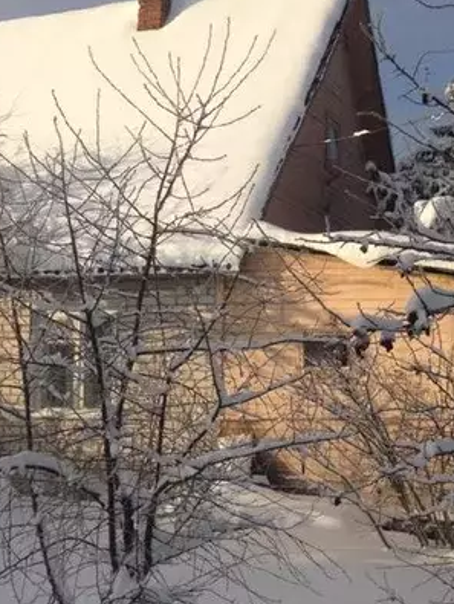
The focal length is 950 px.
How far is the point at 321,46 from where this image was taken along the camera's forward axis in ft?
42.7

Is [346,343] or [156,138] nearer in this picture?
[346,343]

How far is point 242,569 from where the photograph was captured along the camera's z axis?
4.62 metres

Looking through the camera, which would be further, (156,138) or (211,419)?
(156,138)

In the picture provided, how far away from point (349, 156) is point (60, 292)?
12.1 metres

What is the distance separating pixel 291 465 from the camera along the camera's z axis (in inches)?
353

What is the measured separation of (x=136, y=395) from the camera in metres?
3.44

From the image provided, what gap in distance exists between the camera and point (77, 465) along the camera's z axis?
11.3ft

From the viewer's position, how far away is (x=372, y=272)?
31.8 ft

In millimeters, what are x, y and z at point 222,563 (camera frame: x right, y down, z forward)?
(-17, 1003, 3630)

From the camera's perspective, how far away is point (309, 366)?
4283mm

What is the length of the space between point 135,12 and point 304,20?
316 centimetres

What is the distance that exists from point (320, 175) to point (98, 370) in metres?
10.5

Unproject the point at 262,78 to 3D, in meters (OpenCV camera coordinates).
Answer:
(0.45, -2.91, 12.66)

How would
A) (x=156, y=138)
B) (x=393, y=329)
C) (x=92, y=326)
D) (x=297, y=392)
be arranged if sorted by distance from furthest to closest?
(x=156, y=138) → (x=297, y=392) → (x=92, y=326) → (x=393, y=329)

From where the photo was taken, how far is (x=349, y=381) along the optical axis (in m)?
5.80

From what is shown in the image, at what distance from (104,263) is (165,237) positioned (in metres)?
0.30

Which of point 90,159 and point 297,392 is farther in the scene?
point 297,392

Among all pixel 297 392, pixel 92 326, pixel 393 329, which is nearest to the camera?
pixel 393 329

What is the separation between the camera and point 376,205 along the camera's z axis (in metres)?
4.04

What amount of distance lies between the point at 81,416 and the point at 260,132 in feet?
27.7

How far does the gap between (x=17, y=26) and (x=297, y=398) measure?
40.5 feet

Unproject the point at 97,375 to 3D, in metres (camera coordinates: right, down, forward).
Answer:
(-0.47, 0.27, 3.44)
